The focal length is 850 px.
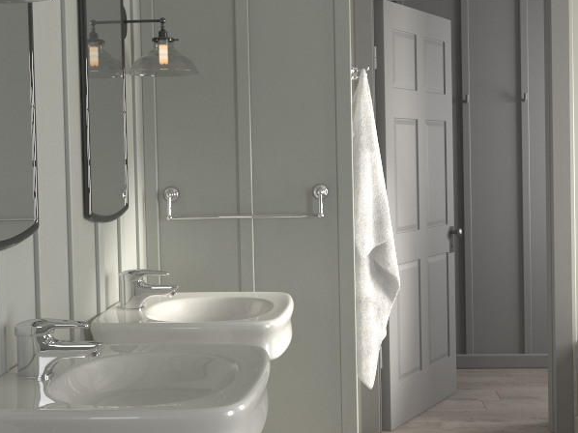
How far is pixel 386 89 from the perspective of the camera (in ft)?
13.5

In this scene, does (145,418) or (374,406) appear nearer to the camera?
(145,418)

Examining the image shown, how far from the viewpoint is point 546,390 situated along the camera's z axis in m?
4.87

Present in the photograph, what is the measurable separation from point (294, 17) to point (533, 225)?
2850 millimetres

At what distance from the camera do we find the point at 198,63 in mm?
3089

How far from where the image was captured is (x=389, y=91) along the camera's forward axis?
4.13m

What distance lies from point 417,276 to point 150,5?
2.09m

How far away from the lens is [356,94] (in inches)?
127

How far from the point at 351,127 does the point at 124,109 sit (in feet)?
2.67

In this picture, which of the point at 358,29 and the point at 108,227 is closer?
the point at 108,227

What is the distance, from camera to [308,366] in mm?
3136

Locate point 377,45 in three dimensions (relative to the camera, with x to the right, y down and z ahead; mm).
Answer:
(429, -826, 4103)

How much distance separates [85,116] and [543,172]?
365 centimetres

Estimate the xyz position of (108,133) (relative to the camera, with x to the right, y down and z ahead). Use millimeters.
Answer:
(-548, -252, 2597)

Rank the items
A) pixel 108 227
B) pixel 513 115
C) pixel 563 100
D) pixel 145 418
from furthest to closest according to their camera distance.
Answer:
pixel 513 115 → pixel 563 100 → pixel 108 227 → pixel 145 418

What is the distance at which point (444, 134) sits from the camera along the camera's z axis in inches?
185

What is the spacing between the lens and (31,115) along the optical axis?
1.96 meters

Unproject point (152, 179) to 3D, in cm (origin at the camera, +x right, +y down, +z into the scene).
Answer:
(-50, -14, 312)

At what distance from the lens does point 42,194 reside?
204 cm

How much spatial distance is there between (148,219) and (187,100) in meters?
0.46

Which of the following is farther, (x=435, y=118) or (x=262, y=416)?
(x=435, y=118)

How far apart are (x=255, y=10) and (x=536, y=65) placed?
278cm

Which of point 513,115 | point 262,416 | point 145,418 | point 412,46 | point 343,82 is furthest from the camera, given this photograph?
point 513,115
